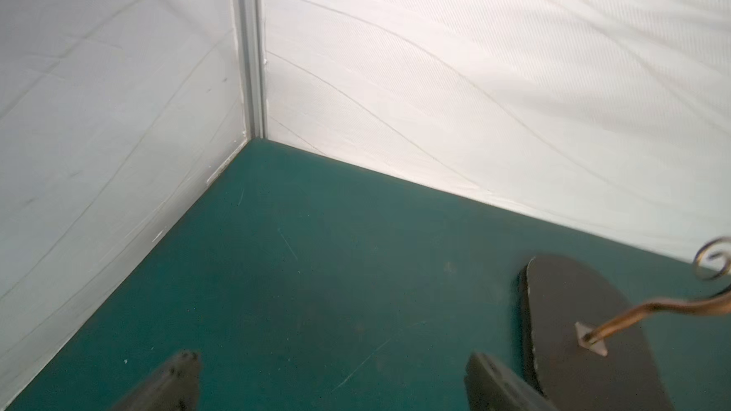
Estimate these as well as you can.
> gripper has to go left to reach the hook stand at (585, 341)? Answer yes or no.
No.
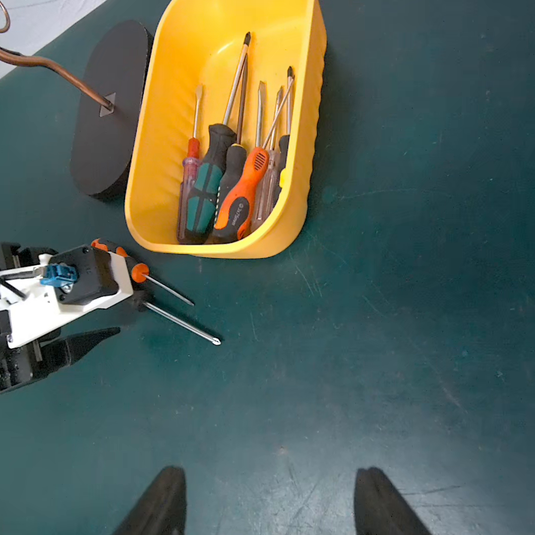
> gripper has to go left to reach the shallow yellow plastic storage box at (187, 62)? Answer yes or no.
Yes.
